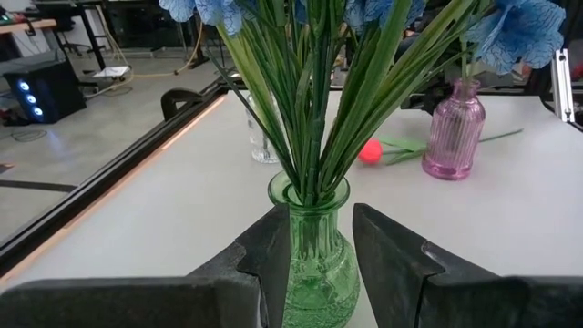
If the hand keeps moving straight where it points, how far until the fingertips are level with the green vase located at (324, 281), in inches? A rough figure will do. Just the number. 2
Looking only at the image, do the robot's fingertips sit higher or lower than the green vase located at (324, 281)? higher
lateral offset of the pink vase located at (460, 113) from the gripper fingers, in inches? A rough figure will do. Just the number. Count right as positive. 8
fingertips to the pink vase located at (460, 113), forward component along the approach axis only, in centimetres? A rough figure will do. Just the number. 28
